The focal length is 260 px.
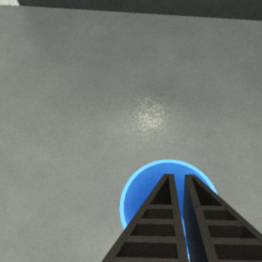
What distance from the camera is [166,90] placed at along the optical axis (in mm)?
395

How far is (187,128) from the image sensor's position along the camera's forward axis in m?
0.36

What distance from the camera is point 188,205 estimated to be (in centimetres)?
8.8

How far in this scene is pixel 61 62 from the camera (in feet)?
1.43

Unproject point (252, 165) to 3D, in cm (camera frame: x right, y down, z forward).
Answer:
(15.8, 4.5, 32.4)

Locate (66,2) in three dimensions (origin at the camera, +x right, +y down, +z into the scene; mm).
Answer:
(-154, -310, 636)

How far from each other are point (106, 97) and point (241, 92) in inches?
8.16

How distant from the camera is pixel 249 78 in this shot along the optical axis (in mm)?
399

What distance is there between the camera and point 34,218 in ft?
1.01

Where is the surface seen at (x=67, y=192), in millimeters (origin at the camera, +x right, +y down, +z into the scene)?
(-77, 75, 322)

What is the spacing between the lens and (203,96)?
38.5 centimetres

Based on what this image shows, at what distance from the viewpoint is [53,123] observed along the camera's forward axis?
14.78 inches

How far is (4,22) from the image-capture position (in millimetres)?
499
